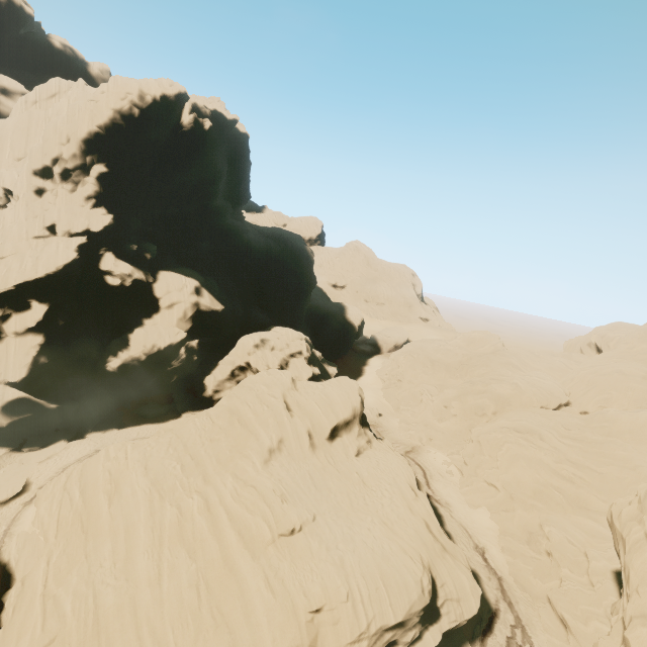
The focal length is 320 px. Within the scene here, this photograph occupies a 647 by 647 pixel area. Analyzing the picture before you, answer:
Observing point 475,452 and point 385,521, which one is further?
point 475,452

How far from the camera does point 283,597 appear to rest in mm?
16438

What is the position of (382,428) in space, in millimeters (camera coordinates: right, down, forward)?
(9101, 16101, 49781)

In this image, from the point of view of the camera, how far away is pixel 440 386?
52781mm

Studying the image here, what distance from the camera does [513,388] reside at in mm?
41344

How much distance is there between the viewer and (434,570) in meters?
21.0

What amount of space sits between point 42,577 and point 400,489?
24.5 m

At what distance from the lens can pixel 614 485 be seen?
28188 mm

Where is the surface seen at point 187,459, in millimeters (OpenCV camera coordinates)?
(-10166, 10166, 24188)

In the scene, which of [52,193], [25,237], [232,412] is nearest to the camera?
[232,412]

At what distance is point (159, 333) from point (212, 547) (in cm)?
3000

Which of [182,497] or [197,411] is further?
[197,411]

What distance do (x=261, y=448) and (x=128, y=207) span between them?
39.3 meters

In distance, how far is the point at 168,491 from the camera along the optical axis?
2194 centimetres

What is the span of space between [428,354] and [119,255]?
5015 cm

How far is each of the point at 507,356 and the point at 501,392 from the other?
1055 centimetres

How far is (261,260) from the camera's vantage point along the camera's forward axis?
6228 centimetres

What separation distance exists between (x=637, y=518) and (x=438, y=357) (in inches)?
1665

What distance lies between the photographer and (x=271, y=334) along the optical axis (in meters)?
50.2

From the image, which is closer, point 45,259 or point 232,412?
point 232,412

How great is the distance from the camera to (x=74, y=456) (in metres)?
33.8

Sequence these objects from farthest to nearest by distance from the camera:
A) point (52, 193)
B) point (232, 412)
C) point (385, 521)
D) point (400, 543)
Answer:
1. point (52, 193)
2. point (232, 412)
3. point (385, 521)
4. point (400, 543)

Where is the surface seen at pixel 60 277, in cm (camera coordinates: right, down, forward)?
(-2923, -511, 3591)
